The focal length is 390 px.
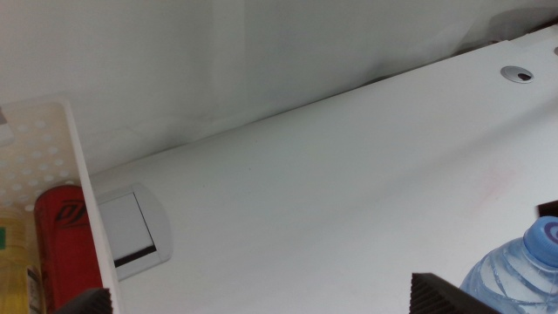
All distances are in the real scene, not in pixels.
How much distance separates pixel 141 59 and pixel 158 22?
45 millimetres

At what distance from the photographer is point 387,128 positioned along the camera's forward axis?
51.2 centimetres

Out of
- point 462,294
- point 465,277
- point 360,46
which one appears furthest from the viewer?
point 360,46

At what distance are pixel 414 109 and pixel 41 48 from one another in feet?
1.438

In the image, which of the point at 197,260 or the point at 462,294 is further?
the point at 197,260

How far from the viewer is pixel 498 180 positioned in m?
0.460

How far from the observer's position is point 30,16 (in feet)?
1.129

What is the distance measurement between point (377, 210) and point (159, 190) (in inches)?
9.95

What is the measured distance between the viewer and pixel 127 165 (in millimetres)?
498

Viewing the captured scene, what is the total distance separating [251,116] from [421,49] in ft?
1.027

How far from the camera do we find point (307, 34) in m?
0.526

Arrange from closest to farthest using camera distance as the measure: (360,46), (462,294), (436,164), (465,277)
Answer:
(462,294), (465,277), (436,164), (360,46)

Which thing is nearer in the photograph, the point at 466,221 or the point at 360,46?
the point at 466,221

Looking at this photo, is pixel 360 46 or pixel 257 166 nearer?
pixel 257 166

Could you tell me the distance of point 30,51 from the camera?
1.189 feet

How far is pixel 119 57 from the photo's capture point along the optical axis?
0.410m

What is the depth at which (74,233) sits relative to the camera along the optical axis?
1.191ft

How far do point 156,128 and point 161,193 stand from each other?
0.283 feet

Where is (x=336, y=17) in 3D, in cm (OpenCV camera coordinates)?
(7.4, -19.4, 53.4)

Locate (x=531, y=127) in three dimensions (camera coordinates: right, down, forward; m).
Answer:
(0.324, -0.043, 0.515)

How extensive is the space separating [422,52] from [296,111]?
270 millimetres

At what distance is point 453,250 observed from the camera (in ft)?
1.329

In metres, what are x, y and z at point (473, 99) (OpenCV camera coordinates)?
(0.267, -0.084, 0.552)
